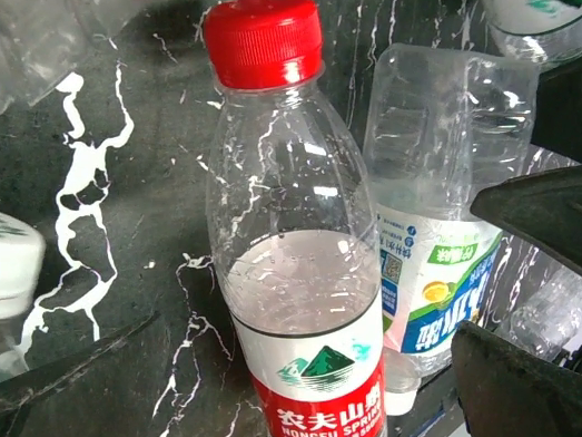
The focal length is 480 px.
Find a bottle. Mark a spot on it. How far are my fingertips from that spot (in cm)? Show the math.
Where the fingertips would meet: pixel (306, 327), depth ≈ 14.9 cm
Bottle: pixel (291, 212), depth ≈ 15.1 cm
Forward = object depth − fingertip depth = 15.1 − 14.9 = 0.2 cm
Right of the fingertips ≈ -0.5 cm
Down from the fingertips ≈ -3.6 cm
Total distance = √(forward² + right² + down²) = √(0.2² + (-0.5)² + (-3.6)²) = 3.6 cm
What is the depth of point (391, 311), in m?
0.235
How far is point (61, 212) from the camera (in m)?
0.148
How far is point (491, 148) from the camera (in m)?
0.202
